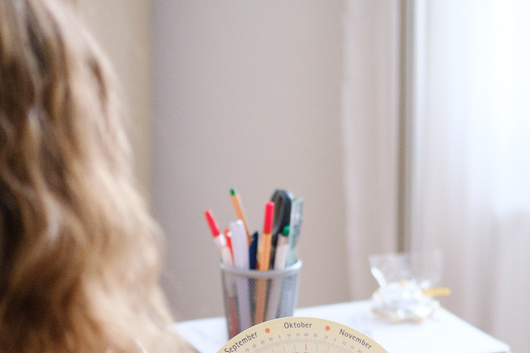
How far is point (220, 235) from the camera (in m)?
1.372
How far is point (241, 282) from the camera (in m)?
1.361
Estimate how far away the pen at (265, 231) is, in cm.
135.6
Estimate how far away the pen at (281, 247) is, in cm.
135.3
